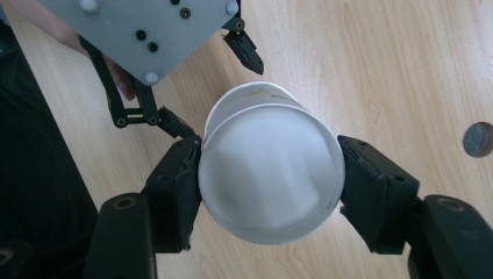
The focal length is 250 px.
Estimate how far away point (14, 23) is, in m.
0.295
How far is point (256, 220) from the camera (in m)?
0.092
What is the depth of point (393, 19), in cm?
31.1
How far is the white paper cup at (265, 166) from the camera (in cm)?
8.9
